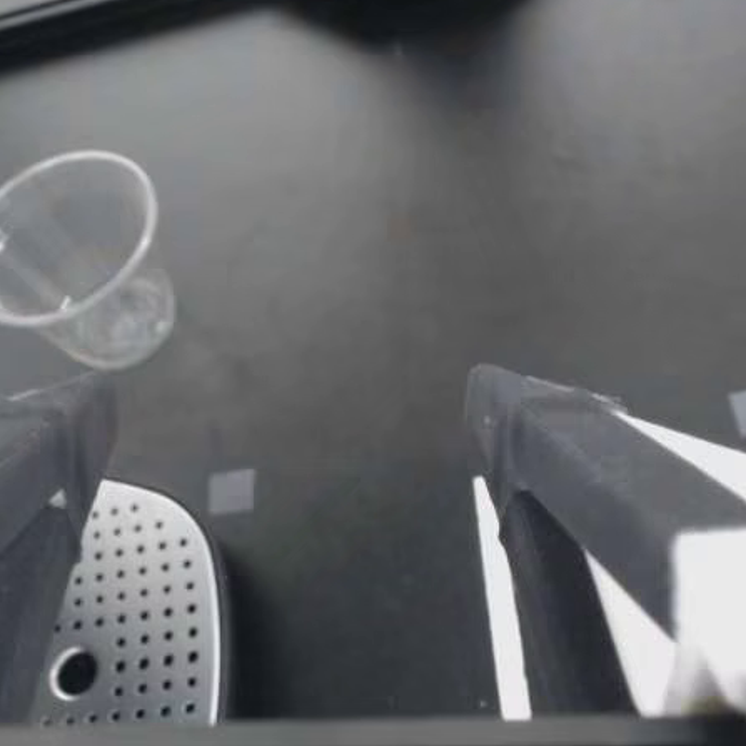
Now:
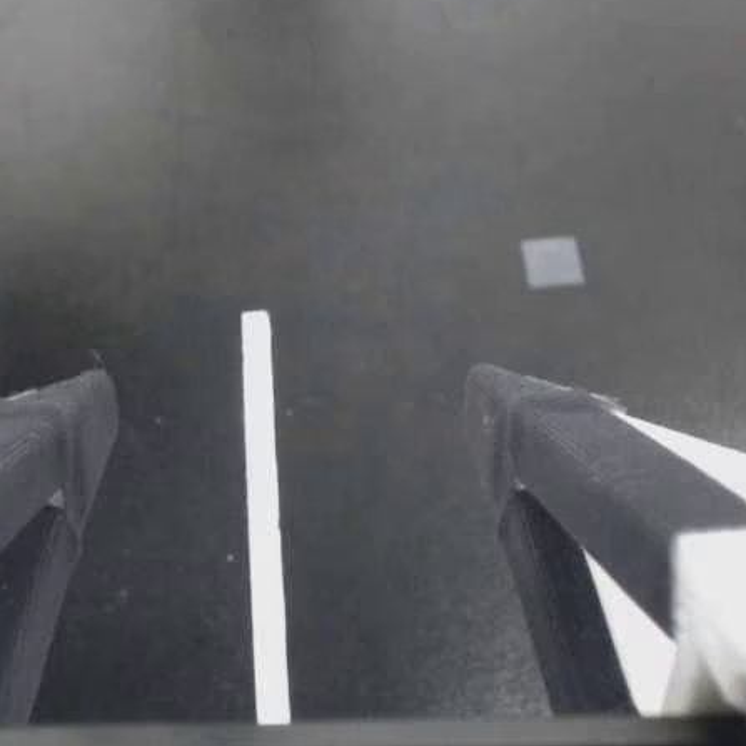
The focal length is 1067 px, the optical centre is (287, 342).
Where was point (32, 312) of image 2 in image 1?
[292, 488]
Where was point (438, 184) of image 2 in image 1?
[643, 346]
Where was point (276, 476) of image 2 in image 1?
[517, 625]
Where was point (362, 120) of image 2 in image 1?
[567, 294]
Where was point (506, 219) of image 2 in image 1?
[711, 373]
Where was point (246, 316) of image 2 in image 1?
[477, 480]
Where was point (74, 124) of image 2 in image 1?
[314, 320]
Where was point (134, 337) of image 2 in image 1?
[381, 505]
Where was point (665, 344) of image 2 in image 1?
out of view
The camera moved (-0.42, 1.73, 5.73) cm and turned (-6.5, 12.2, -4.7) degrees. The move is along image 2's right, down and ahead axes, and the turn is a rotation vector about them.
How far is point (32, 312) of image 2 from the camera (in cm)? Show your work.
Same point in image 1: (292, 488)
Lens distortion: small
Corrected for the turn = (292, 488) rotated by (6.5, -12.2, 4.7) degrees = (55, 358)
Parallax in y = 358 - 312 = 46 px
Pixels from centre = 358 - 342 = 16 px
Depth = (focal length * move down - pixels from centre * move ahead) / parallax = (1067 * 1.73 - 16 * 5.73) / 46 = (1845.91 - 91.68) / 46 = 1754.23 / 46 = 38.1 cm
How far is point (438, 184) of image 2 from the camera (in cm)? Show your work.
Same point in image 1: (643, 346)
Lens distortion: small
Corrected for the turn = (643, 346) rotated by (6.5, -12.2, 4.7) degrees = (408, 246)
Parallax in y = 246 - 184 = 62 px
Pixels from centre = 246 - 342 = -96 px
Depth = (focal length * move down - pixels from centre * move ahead) / parallax = (1067 * 1.73 - (-96) * 5.73) / 62 = (1845.91 - (-550.08)) / 62 = 2395.99 / 62 = 38.6 cm
